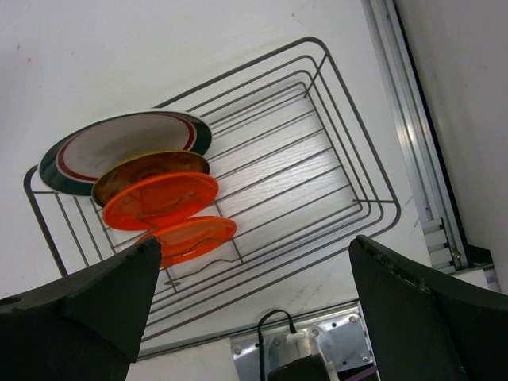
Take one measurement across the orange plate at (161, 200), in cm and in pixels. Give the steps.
Real size ≈ 14.5 cm
Edge pixels: (103, 219), (217, 181)
Apparent size = √((217 - 103)² + (219 - 181)²) = 120 px
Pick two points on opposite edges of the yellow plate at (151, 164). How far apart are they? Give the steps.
Real size ≈ 13.5 cm
Edge pixels: (92, 189), (201, 156)
Apparent size = √((201 - 92)² + (189 - 156)²) = 114 px
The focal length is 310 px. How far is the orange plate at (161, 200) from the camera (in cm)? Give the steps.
Depth = focal length · real size / apparent size = 310 · 14.5 / 120 = 37.5 cm
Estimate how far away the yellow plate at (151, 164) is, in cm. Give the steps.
Depth = focal length · real size / apparent size = 310 · 13.5 / 114 = 36.7 cm
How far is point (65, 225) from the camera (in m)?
0.483
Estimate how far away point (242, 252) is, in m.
0.475
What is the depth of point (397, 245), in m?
0.469
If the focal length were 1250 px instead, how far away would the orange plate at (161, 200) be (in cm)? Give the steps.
Depth = focal length · real size / apparent size = 1250 · 14.5 / 120 = 151.0 cm
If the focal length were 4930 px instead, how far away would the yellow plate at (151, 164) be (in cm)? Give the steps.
Depth = focal length · real size / apparent size = 4930 · 13.5 / 114 = 583.8 cm
